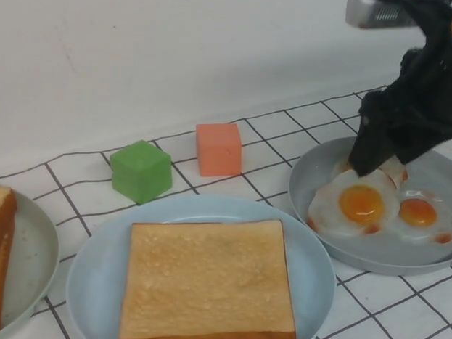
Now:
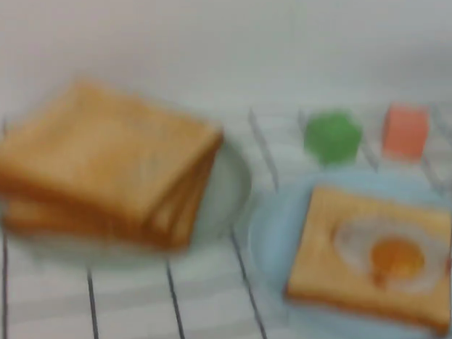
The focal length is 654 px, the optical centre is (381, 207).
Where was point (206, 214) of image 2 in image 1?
[14, 284]
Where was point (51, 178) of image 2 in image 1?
out of view
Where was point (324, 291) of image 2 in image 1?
[158, 335]
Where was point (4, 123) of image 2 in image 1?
out of view
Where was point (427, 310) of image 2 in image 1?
[268, 326]
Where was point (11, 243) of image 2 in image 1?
out of view
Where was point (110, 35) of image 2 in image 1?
out of view
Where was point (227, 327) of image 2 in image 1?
out of view
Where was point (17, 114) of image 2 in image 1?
out of view
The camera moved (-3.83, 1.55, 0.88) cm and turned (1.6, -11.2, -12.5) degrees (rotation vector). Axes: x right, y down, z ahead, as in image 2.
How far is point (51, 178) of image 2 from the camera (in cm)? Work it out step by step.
Match in image 1: out of view, so can't triangulate
Depth: about 43.0 cm
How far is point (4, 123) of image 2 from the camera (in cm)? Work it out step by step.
Match in image 1: out of view, so can't triangulate
Depth: about 53.2 cm
